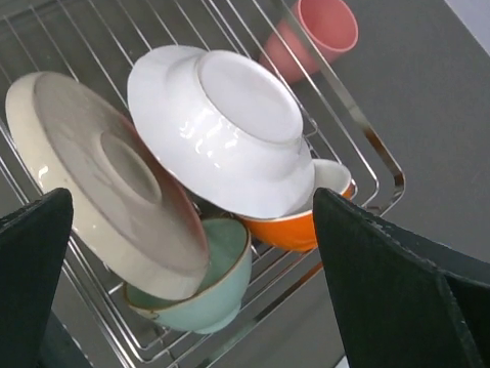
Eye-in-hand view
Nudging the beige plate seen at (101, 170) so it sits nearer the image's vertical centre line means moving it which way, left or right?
Right.

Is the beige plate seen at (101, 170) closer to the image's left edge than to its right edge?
Yes.

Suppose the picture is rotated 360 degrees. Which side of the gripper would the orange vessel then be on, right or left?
Right.

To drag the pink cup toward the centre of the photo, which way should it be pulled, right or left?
Left.

